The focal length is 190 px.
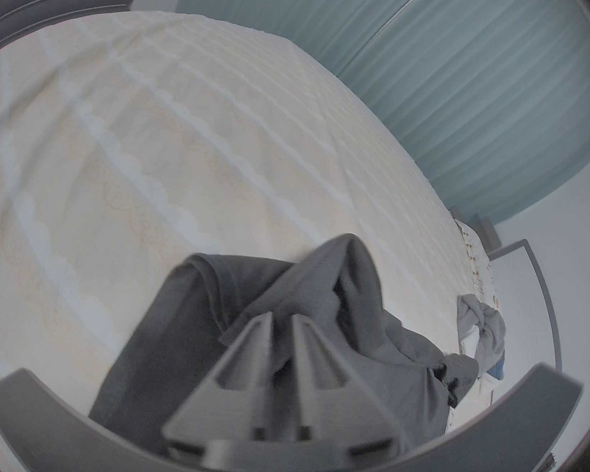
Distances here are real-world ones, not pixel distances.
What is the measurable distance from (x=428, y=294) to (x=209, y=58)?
0.534 meters

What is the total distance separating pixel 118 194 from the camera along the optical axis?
0.277ft

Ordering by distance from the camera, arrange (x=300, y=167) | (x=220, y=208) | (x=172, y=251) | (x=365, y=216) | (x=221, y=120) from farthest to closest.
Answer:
(x=365, y=216)
(x=300, y=167)
(x=221, y=120)
(x=220, y=208)
(x=172, y=251)

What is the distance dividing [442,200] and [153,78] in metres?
1.728

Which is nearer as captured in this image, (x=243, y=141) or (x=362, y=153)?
(x=243, y=141)

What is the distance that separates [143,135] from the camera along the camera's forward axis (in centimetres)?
10.5

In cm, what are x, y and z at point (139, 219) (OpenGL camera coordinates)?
(-9.2, 0.8, -8.9)

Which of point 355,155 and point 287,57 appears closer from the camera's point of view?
point 355,155

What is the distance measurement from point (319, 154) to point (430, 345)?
299 mm

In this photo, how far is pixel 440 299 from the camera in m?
0.318

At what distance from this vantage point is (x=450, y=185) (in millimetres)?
1134

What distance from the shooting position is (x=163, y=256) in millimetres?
91

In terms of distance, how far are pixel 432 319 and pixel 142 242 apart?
1.269ft

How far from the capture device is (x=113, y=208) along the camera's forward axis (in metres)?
0.081

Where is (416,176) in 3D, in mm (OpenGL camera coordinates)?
(507, 239, -676)

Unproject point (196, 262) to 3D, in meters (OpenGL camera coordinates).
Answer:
(-0.053, -0.015, -0.093)

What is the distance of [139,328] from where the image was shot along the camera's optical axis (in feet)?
0.228

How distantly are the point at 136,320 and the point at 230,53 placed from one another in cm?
42.3

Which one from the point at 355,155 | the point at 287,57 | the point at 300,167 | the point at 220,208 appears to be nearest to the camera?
the point at 220,208

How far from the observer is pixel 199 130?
13.8 centimetres

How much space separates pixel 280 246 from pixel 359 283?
6.9 centimetres

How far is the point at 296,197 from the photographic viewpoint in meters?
0.173
